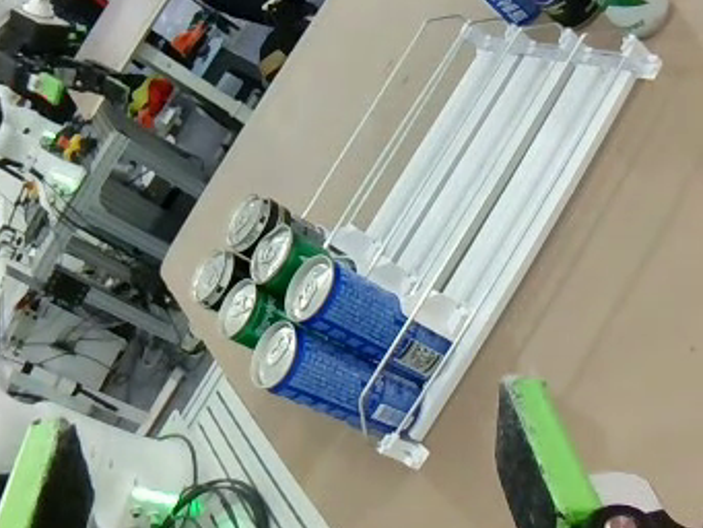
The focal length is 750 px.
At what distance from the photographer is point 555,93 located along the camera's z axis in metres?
0.63

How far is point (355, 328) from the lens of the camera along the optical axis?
1.754ft

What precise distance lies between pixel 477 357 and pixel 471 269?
0.262 ft

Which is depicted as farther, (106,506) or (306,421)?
(106,506)

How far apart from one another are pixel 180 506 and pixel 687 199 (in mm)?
827

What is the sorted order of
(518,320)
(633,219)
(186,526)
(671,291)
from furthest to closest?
(186,526) > (518,320) > (633,219) > (671,291)

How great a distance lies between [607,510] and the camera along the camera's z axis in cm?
10.2

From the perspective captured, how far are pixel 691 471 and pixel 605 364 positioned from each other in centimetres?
10.5

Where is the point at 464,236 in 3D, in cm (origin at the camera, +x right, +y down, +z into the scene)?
(9.8, -2.3, 64.1)

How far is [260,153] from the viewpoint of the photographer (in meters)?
1.06

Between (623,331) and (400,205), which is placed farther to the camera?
(400,205)

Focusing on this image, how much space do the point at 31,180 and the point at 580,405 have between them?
279.8cm

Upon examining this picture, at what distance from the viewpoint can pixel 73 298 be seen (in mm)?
2797

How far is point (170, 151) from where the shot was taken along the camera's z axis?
2.86m

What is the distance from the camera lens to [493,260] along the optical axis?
60.5cm

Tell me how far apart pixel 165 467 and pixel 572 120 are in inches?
30.96

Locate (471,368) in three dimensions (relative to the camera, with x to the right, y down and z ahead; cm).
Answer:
(9.3, 8.2, 57.9)

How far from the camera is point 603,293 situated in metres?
0.51

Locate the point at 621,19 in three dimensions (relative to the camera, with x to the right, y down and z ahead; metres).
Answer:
(0.226, -0.200, 0.573)

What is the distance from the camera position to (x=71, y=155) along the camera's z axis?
112.73 inches

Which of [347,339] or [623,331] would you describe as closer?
[623,331]

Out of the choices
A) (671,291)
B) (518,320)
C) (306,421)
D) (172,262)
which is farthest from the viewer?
(172,262)

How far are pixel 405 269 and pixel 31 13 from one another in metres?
0.52
